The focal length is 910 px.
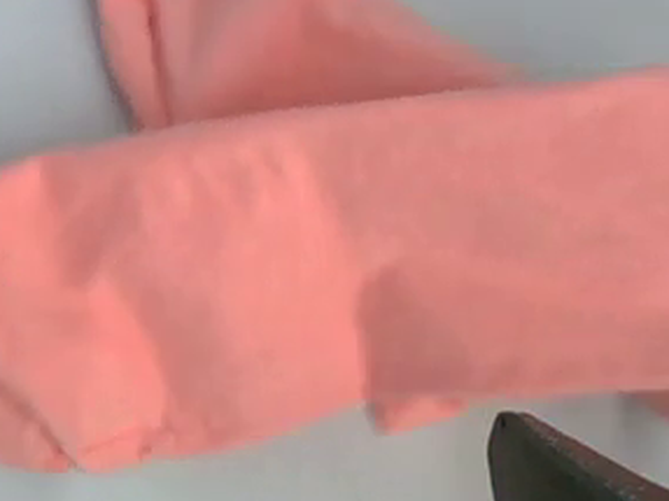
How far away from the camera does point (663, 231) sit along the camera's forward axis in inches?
13.15

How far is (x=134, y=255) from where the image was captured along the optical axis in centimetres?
29.6

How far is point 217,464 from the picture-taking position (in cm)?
36.6

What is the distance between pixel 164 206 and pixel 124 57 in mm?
119

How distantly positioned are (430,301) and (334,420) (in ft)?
0.331

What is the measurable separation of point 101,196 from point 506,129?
0.137 m

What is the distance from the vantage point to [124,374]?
1.006 ft

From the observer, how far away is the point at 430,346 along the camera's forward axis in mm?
330

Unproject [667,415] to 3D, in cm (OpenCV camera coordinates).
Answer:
(18.1, 9.1, 51.2)

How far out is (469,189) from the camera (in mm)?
318

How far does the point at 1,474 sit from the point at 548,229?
0.703 feet

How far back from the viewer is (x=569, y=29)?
1.851ft

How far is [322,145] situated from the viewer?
309 mm

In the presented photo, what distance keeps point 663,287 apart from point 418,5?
0.754ft

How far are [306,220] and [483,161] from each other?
0.063m

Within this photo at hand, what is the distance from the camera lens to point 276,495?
0.377 meters

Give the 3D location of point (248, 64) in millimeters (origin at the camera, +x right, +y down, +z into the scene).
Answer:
(-37, -78, 391)

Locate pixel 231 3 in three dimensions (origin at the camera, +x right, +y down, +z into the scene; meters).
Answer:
(-0.045, -0.105, 0.397)
